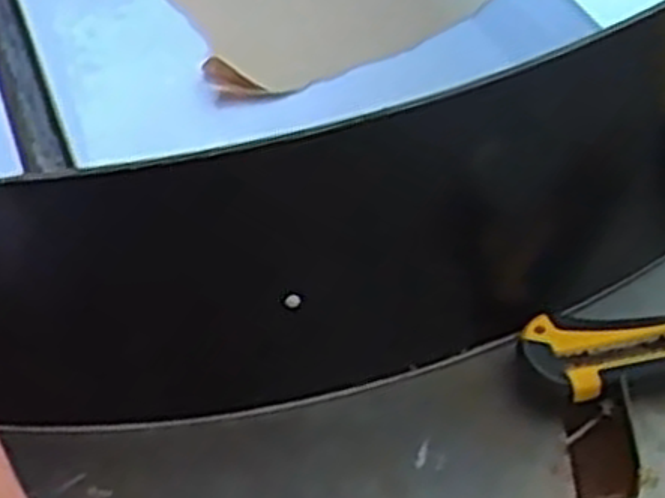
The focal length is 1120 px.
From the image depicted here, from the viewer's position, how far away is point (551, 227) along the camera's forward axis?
57.1cm

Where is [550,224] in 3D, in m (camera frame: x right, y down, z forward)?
(0.111, -0.013, 0.567)

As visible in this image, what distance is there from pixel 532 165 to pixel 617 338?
3.43 inches

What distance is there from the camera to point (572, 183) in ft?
1.81

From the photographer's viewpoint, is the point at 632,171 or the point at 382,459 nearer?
the point at 382,459

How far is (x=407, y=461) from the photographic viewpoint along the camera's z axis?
1.590 feet

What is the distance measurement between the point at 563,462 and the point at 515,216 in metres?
0.12

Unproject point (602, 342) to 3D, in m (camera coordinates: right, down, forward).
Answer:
(0.121, 0.042, 0.495)

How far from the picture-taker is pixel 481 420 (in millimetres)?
492

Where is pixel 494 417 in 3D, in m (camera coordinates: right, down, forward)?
(0.072, 0.075, 0.493)

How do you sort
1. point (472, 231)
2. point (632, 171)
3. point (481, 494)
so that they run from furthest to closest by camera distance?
1. point (632, 171)
2. point (472, 231)
3. point (481, 494)

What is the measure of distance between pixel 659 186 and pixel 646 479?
0.641 feet

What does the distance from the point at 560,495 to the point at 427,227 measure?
12.8 cm

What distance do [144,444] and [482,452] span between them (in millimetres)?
151

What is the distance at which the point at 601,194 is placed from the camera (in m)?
0.58

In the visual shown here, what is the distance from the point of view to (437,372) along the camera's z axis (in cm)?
51.0

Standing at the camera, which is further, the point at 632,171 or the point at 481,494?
the point at 632,171

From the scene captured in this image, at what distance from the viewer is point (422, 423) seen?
1.622 ft

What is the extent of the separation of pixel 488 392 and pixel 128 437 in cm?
16.3

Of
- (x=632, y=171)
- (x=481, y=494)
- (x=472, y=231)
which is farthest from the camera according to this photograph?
(x=632, y=171)

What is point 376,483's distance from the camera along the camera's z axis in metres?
0.48

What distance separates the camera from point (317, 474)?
0.48m

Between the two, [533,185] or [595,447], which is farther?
[533,185]
